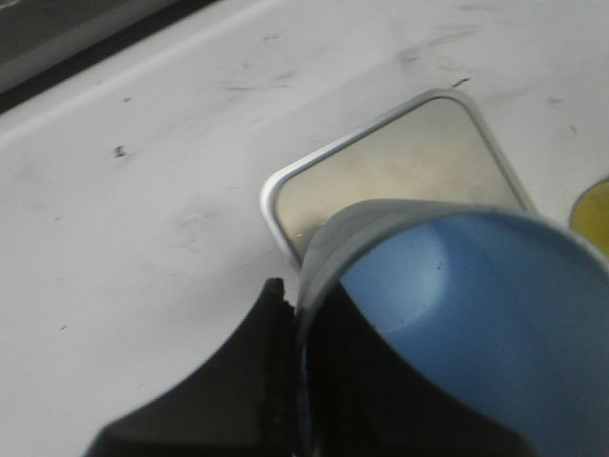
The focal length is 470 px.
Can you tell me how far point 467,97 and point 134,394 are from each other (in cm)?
29.6

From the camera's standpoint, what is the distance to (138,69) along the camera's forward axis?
320 mm

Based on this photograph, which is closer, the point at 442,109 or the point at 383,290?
the point at 383,290

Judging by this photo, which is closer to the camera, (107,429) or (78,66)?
(107,429)

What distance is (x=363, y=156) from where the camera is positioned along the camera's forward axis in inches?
10.92

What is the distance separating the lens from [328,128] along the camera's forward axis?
0.32 m

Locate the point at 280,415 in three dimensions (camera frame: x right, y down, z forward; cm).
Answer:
(-0.3, 2.8, 6.4)

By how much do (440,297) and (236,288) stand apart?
15.9 cm

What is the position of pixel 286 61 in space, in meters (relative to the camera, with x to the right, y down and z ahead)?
(-0.013, -0.101, 0.324)

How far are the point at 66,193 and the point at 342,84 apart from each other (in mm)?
198

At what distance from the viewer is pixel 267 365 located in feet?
0.26

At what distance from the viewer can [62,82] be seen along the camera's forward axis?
1.039 ft

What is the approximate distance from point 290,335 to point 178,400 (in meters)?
0.04

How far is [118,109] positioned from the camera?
0.32 meters

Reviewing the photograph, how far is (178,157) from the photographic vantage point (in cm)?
31.4

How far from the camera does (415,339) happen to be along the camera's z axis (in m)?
0.18

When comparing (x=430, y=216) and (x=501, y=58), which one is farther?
(x=501, y=58)

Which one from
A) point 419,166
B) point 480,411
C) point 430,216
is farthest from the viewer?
point 419,166

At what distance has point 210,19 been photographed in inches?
12.82

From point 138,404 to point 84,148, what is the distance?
0.557 ft

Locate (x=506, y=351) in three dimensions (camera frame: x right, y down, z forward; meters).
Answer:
(0.068, 0.049, 0.158)

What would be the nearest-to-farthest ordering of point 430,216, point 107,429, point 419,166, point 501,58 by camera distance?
point 107,429, point 430,216, point 419,166, point 501,58
